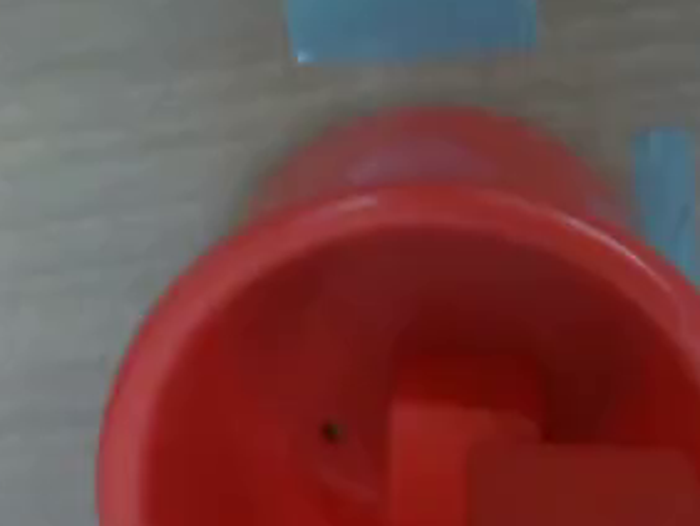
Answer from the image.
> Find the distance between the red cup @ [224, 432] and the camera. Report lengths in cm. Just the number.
26.0
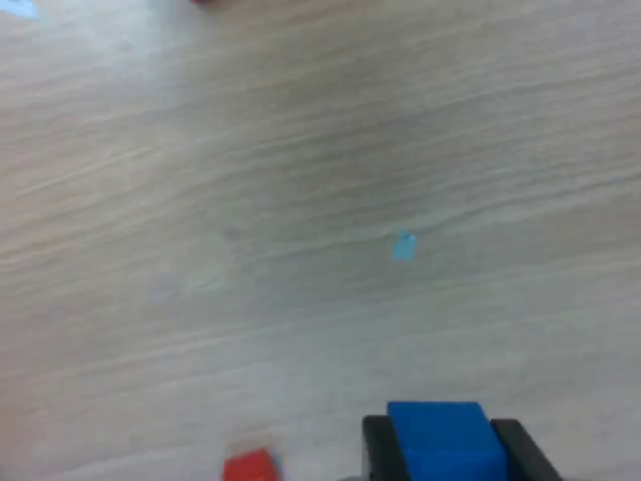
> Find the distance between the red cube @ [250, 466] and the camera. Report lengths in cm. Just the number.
33.8
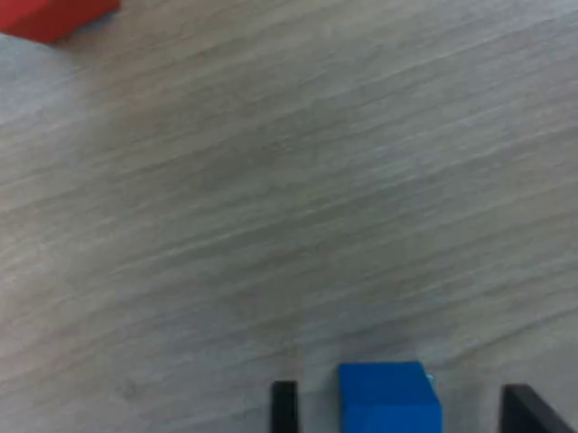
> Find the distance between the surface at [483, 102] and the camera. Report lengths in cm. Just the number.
15.6
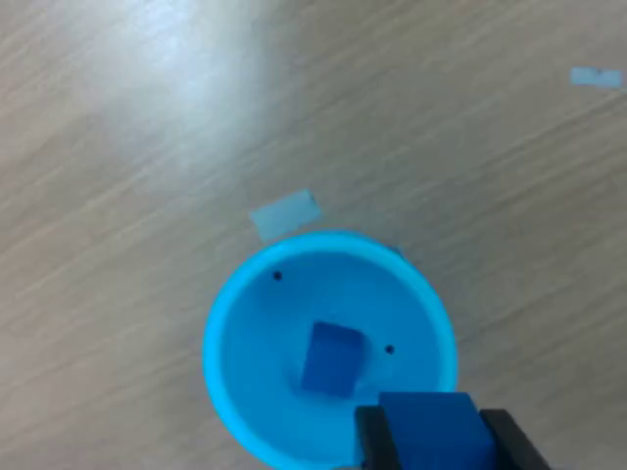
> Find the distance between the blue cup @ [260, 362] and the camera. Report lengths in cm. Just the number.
27.6
